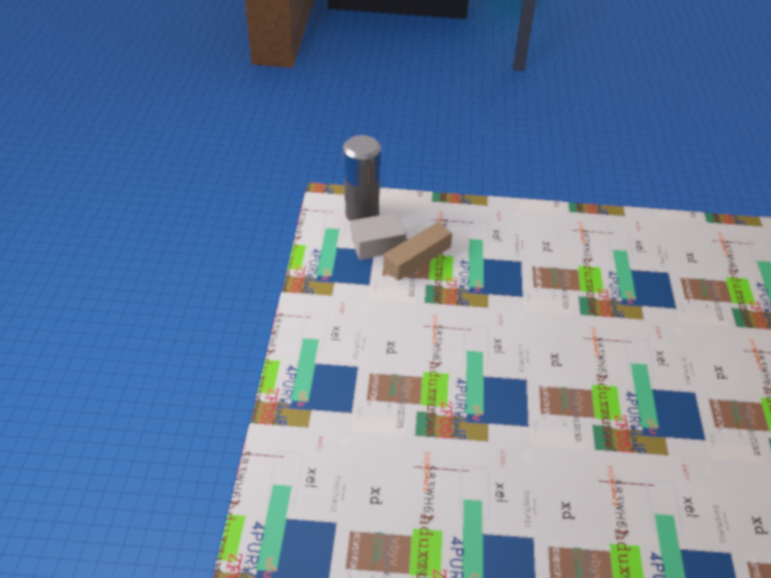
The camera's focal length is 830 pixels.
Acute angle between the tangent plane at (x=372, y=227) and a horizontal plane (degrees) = 0
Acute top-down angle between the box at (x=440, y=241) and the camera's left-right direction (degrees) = 42
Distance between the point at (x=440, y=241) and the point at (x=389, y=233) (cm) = 7.5
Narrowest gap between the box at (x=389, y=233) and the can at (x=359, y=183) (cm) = 1.9
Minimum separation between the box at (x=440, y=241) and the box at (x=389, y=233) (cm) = 0.7
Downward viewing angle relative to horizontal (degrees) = 47
